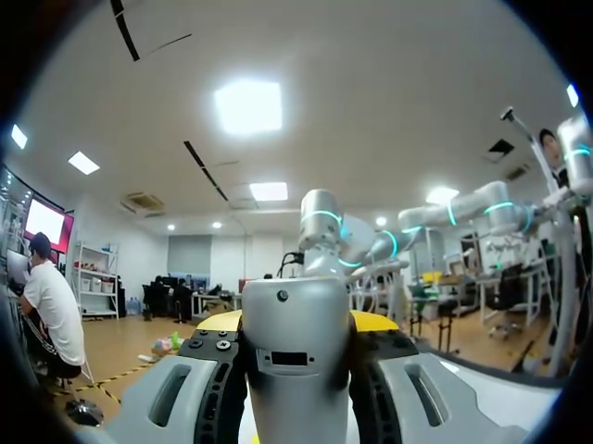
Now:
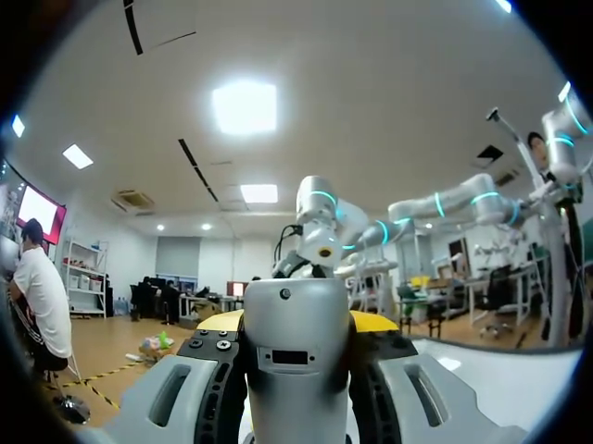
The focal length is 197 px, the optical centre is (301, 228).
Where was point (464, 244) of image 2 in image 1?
[476, 240]
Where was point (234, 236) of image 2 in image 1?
[246, 233]
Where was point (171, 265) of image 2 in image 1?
[183, 264]
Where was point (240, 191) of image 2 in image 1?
[249, 189]
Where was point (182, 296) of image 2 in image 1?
[195, 294]
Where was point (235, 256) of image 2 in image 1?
[247, 253]
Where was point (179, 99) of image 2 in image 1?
[181, 102]
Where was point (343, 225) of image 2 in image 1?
[348, 244]
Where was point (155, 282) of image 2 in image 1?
[167, 281]
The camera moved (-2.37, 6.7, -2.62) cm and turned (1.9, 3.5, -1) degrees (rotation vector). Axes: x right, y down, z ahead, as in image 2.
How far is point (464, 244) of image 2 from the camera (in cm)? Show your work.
Match in image 1: (476, 240)
Lens distortion: too large to triangulate
Estimated depth ~ 395.4 cm
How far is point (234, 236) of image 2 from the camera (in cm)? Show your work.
Match in image 1: (246, 233)
Lens distortion: small
Corrected for the turn = (246, 233) rotated by (-1.9, -3.5, 1) degrees = (233, 239)
Shift in y = 239 - 236 = 3 px, too small to triangulate
Estimated depth ~ 489.1 cm
